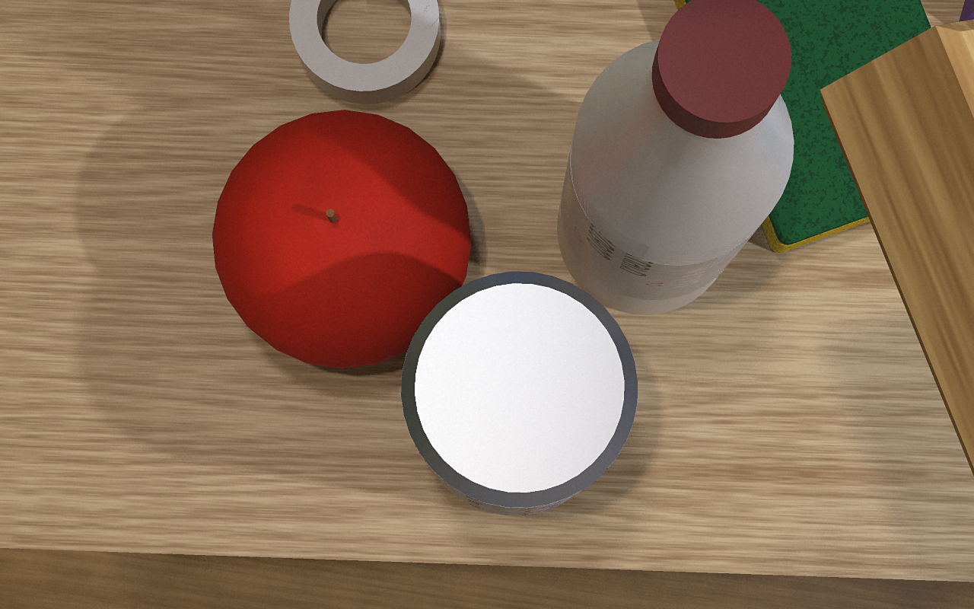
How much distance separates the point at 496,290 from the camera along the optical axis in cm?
53.9

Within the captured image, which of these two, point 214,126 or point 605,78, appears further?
point 214,126

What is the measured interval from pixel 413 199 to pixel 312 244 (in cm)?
3.4

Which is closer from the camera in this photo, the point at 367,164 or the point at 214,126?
the point at 367,164

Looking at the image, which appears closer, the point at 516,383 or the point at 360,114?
the point at 516,383

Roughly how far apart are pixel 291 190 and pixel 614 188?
0.402 ft

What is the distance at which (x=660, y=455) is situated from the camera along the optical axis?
0.654m

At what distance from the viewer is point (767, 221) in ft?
2.134

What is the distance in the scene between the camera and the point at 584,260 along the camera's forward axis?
609mm

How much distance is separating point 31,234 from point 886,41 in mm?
297

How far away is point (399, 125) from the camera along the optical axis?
61.5 cm

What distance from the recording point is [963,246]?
25.9 cm

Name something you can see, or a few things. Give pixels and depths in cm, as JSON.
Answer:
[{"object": "bottle", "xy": [677, 157], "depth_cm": 47.7}]

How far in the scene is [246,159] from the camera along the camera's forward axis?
2.000 ft

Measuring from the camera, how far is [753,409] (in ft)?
2.153

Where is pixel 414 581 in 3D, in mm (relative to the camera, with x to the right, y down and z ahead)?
(-52, 199, 1396)

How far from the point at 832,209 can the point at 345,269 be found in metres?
0.167

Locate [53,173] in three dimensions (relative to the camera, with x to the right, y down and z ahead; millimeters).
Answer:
(-149, -45, 667)
